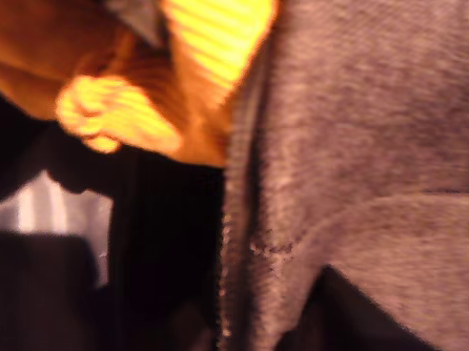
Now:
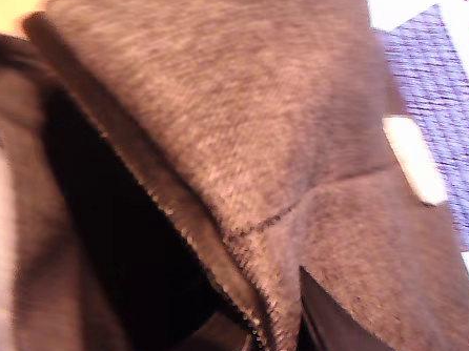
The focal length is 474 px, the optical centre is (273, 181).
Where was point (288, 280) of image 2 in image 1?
moved
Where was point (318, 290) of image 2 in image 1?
on the gripper
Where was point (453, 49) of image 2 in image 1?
out of view
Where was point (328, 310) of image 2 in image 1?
on the gripper
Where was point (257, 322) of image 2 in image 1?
on the gripper
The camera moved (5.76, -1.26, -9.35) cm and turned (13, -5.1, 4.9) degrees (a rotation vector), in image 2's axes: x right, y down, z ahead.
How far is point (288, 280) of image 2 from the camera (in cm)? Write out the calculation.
Same point in image 1: it moved, so can't triangulate
Depth ≈ 9.9 cm
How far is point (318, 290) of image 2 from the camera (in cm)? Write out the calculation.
Same point in image 1: it moves with the camera, so can't triangulate
Depth ≈ 11.2 cm
